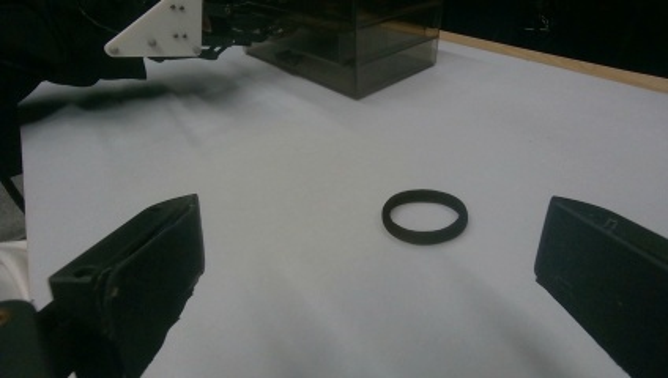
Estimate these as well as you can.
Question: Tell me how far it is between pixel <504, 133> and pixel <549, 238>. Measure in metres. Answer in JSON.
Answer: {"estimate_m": 0.224}

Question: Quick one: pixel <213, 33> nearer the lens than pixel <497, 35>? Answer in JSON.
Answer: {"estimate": true}

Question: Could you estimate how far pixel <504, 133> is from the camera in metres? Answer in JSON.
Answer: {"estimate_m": 0.283}

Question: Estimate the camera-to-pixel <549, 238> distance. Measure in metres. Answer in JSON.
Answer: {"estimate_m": 0.086}

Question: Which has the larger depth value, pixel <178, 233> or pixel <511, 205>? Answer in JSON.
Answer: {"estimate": "pixel <511, 205>"}

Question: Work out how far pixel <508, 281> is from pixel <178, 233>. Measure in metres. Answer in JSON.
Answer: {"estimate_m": 0.162}

